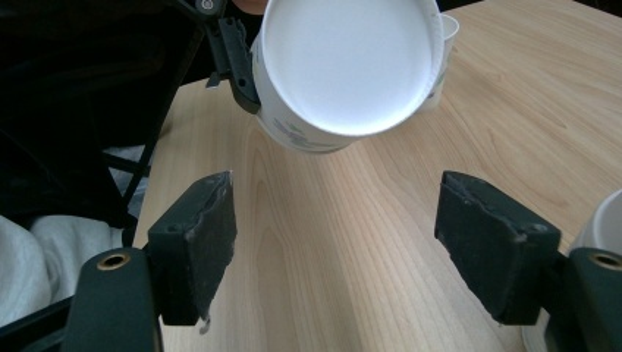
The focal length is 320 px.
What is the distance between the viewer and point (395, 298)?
0.21m

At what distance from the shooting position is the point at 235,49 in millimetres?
143

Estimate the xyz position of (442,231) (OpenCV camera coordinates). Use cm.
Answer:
(4.1, 1.7, 9.9)

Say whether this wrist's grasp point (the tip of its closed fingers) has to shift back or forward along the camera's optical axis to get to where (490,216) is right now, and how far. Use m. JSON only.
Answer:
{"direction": "back", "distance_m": 0.037}

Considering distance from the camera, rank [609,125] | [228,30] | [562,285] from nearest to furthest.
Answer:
[562,285]
[228,30]
[609,125]

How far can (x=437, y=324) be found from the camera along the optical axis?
196mm

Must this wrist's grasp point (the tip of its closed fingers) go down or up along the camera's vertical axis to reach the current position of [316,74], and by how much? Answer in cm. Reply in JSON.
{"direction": "up", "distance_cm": 4.0}

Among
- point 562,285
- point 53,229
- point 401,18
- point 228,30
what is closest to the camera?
point 562,285

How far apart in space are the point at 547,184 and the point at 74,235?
1.442 ft

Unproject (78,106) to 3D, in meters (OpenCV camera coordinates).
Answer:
(-0.278, -0.083, 0.380)

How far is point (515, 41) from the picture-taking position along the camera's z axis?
0.41m

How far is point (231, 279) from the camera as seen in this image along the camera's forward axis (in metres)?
0.25

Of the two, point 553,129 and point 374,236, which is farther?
point 553,129

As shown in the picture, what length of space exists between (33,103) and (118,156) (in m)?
1.19

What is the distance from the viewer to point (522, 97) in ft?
1.08

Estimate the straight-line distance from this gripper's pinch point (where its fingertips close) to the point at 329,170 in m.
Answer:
0.20

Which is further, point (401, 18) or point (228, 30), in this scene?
point (228, 30)

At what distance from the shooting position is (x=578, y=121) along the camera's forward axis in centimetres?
29.1

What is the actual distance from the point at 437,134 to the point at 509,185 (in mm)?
84

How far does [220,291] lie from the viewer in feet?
0.79

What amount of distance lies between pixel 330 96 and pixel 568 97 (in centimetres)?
33.1

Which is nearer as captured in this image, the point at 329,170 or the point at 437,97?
the point at 329,170

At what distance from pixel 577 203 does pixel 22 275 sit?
17.22 inches

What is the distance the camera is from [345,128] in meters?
0.10

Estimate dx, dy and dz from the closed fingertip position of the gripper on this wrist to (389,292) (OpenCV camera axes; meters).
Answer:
(0.045, 0.073, 0.103)

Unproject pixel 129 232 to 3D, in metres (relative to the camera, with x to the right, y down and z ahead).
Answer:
(-0.202, 0.064, 0.355)

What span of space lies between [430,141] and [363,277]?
0.511 feet
